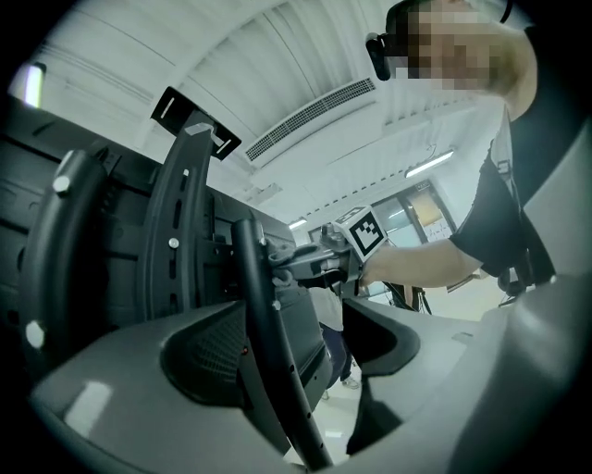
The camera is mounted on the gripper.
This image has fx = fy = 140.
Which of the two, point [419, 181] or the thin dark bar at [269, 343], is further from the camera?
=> point [419, 181]
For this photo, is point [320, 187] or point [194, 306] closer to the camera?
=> point [194, 306]
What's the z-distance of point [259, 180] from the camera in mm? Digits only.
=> 1592
